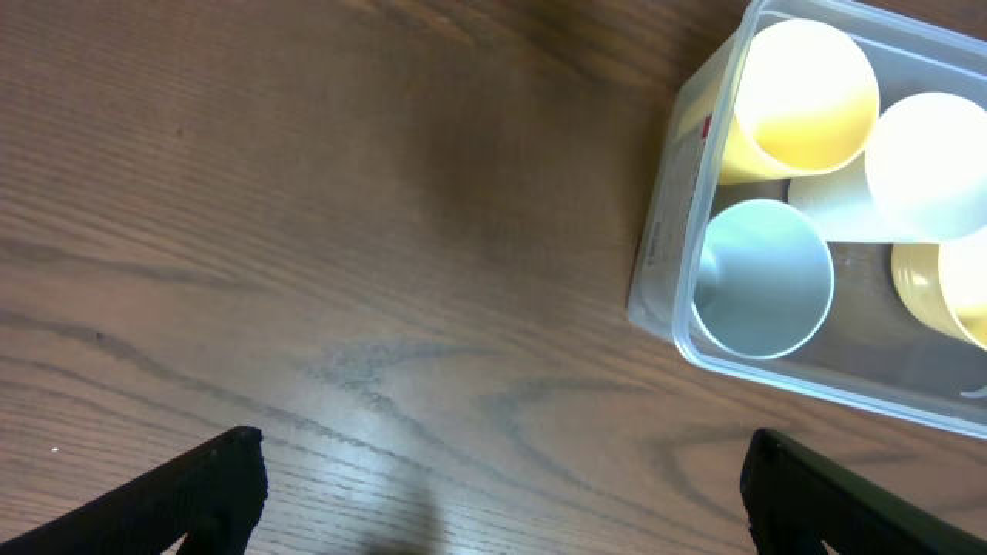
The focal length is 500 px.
The side offset from the fingertips to the yellow cup at (807, 107) works out to 167 millimeters right.
From the lens, the yellow cup at (807, 107) is about 267 millimeters away.
Distance from the fingertips to the white cup at (765, 279): 240 millimeters.
In the photo, the container at (879, 364) is found to the right of the gripper.
